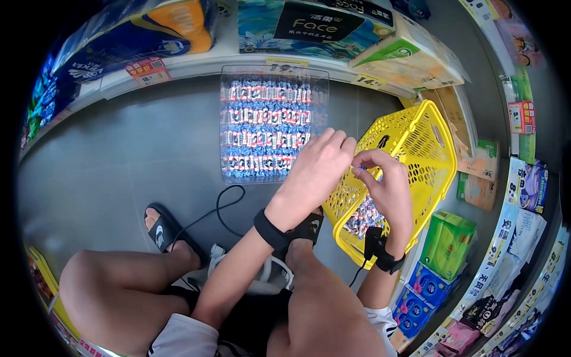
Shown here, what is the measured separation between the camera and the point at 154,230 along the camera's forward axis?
1.445 ft

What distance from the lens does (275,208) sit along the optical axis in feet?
0.81

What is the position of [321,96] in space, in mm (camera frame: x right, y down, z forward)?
(78, -268, 502)

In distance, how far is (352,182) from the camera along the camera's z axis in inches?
18.41

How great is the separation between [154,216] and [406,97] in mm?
916

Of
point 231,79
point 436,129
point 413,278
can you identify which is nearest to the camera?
point 231,79

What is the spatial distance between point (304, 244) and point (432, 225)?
0.57 metres

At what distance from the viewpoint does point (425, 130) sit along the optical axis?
1.515 feet

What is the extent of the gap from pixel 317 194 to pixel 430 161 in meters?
0.56

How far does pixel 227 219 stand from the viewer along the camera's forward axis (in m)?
0.55

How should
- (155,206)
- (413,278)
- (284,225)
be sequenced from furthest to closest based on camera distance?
(413,278) > (155,206) > (284,225)

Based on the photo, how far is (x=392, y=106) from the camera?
57.9 centimetres

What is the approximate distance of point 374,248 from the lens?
1.033ft

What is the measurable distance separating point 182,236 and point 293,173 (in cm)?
46.2

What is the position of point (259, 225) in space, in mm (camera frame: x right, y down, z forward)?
(-52, 56, 253)

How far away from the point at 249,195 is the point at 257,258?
0.996 feet

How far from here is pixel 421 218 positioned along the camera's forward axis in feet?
1.59

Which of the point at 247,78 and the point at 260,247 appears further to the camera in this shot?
the point at 247,78

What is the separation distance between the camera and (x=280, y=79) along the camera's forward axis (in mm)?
440

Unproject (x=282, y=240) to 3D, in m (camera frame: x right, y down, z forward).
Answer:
(-0.019, 0.076, 0.247)

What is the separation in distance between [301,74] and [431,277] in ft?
3.23

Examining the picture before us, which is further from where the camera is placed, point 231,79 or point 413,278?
point 413,278

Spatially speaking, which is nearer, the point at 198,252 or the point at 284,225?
the point at 284,225
